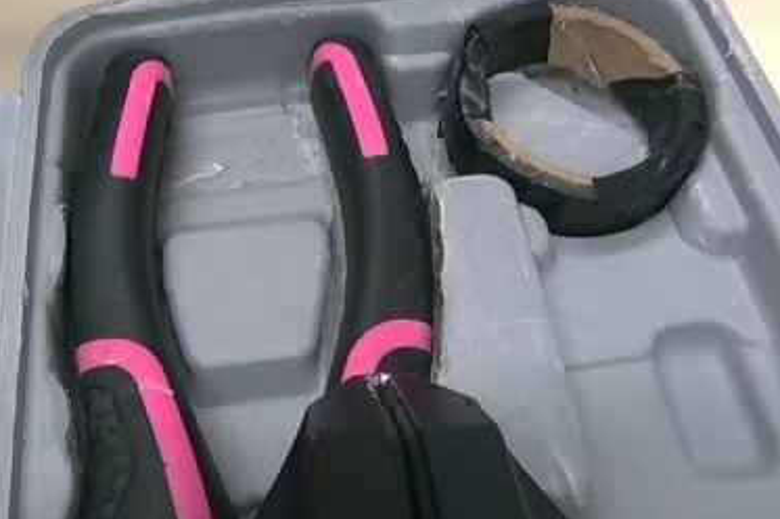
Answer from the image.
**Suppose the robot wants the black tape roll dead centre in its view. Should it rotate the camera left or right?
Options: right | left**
right

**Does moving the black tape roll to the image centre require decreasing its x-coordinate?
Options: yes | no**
yes

